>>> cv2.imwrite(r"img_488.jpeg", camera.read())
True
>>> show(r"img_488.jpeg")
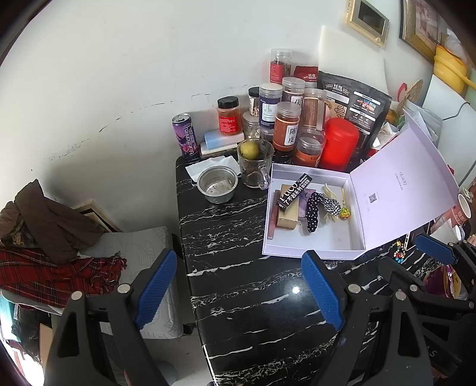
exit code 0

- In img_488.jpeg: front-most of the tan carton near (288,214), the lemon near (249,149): the tan carton
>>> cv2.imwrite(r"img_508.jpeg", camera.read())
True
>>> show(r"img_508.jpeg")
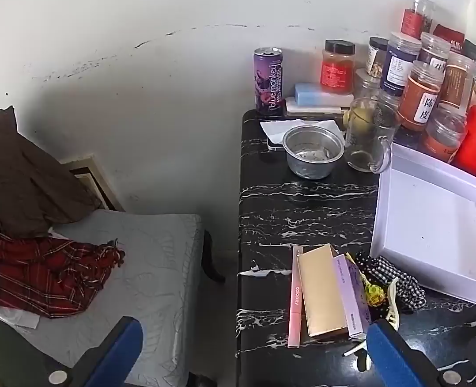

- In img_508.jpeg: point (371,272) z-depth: 29 centimetres
